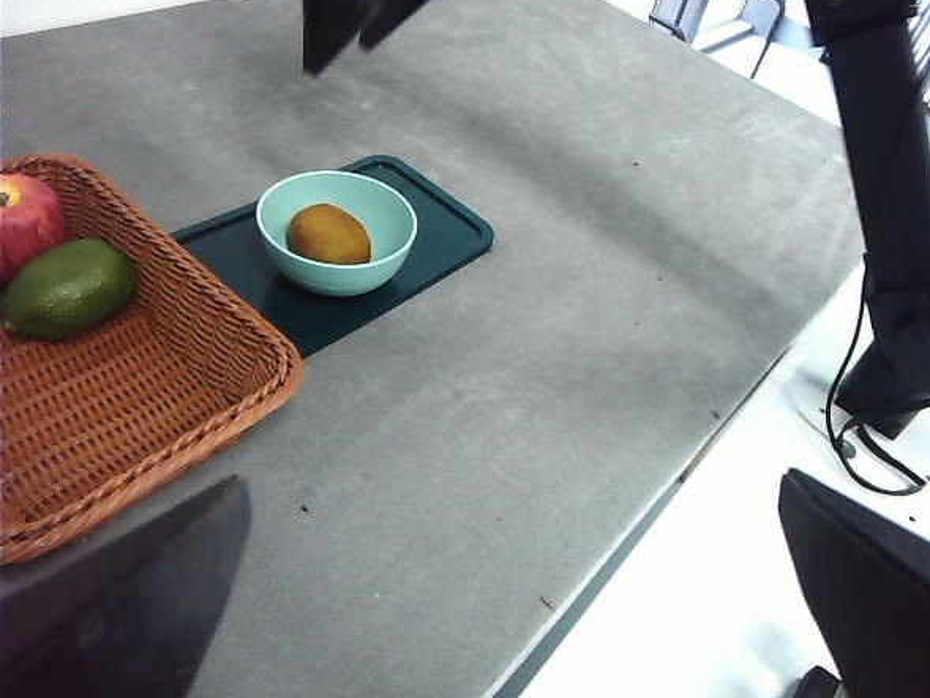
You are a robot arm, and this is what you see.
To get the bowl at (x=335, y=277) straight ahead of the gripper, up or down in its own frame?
Down
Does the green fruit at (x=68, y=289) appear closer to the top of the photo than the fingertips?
Yes
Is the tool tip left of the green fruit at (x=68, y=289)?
No
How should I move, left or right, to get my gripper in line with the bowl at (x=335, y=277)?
Left
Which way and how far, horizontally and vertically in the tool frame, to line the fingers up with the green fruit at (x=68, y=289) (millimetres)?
Left by 284 millimetres / down by 70 millimetres
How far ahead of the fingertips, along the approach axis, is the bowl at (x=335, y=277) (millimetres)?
411 millimetres
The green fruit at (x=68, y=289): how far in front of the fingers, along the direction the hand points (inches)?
12.9 inches
